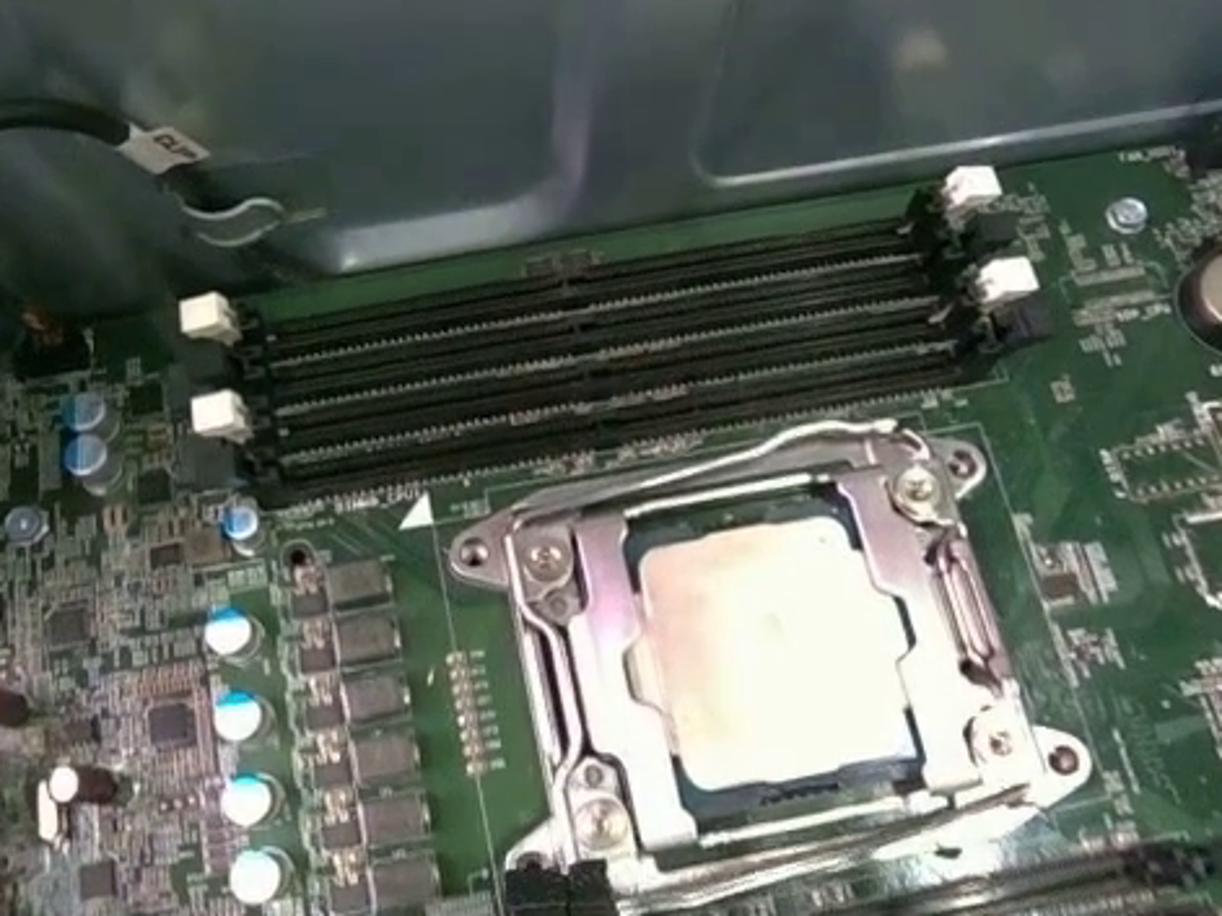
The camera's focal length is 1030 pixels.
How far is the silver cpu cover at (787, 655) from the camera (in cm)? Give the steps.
Actual size: about 8.3 cm
Edge pixels: (535, 713), (990, 610)
Size in pixels = sqrt((990 - 535)^2 + (713 - 610)^2) = 467 px
Distance = focal length * actual size / size in pixels = 1030 * 8.3 / 467 = 18.3 cm
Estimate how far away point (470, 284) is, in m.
0.206
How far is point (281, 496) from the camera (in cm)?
18.8
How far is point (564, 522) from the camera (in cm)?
18.9
